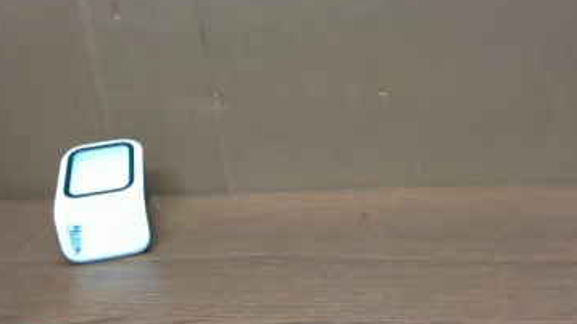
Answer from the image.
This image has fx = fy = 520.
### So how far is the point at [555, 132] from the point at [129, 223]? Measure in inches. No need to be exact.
18 in or so.

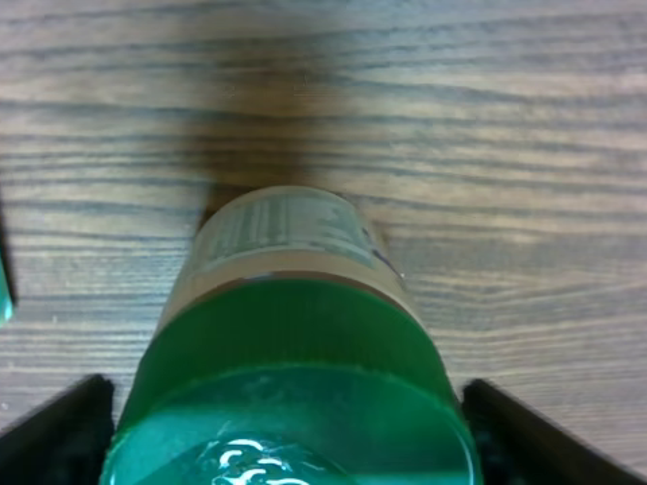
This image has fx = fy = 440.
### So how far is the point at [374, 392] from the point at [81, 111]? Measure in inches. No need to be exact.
4 in or so.

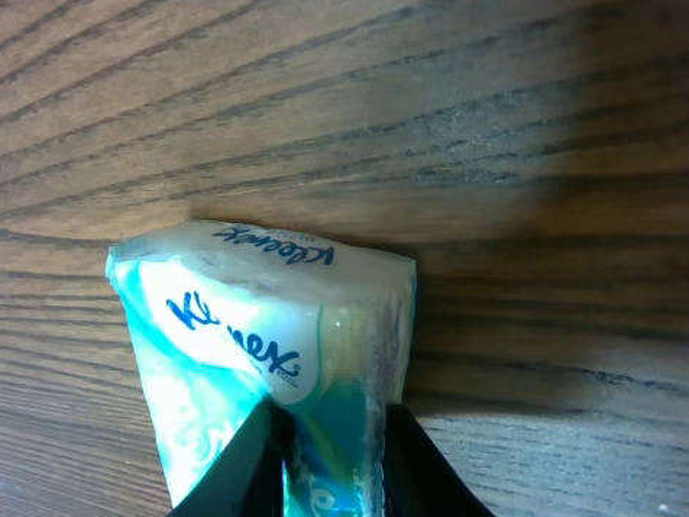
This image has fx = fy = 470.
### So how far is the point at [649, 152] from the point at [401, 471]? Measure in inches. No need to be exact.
2 in or so.

